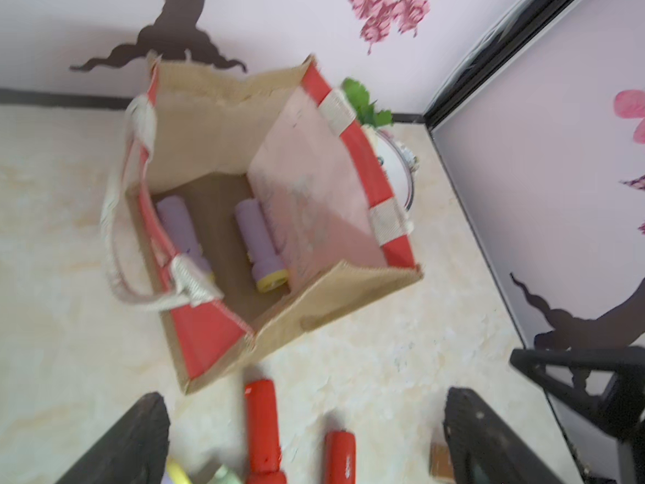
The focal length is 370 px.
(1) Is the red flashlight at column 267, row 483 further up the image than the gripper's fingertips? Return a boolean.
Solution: False.
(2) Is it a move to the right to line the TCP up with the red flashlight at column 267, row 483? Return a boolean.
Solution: false
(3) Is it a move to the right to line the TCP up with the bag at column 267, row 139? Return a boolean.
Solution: false
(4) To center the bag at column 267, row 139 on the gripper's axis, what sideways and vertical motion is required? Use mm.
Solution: Move 47 mm left and 59 mm down.
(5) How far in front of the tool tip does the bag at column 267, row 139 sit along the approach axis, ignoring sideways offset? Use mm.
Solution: Roughly 423 mm ahead of the tips.
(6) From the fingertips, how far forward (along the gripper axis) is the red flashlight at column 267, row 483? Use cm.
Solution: Something like 16.2 cm.
